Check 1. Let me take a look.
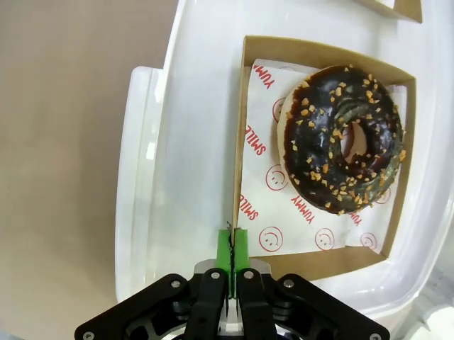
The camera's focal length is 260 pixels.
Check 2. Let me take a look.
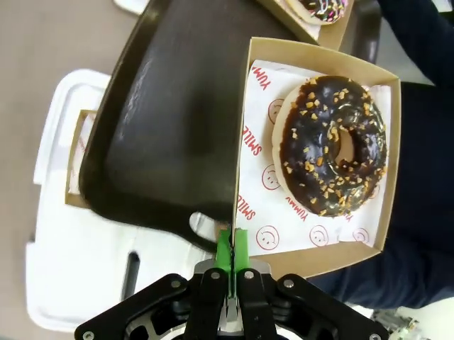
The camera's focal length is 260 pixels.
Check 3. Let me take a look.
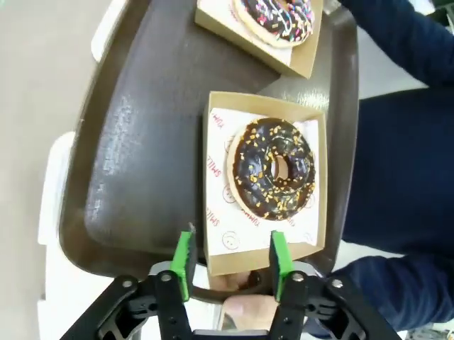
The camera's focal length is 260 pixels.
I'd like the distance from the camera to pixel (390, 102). I'd say 461 millimetres.
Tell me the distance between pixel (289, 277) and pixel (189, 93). Approximately 185 millimetres.
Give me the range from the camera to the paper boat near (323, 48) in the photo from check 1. Somewhere near 121 millimetres.
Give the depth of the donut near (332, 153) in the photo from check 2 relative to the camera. I'd estimate 135 millimetres.
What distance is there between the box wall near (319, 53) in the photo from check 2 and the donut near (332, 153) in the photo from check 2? approx 61 millimetres
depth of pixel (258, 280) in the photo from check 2 Pixel (258, 280) in the photo from check 2 sits about 97 millimetres away.
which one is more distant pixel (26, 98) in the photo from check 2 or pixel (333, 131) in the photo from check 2 Pixel (26, 98) in the photo from check 2, by depth.
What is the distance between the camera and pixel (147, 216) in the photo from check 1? It's roughly 137 millimetres from the lens.
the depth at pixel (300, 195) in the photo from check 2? It's about 138 millimetres away.
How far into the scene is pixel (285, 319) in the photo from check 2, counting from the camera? About 94 millimetres from the camera.
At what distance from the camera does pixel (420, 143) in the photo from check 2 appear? Estimated at 355 millimetres.
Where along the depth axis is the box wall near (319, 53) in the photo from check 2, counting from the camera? Around 136 millimetres.
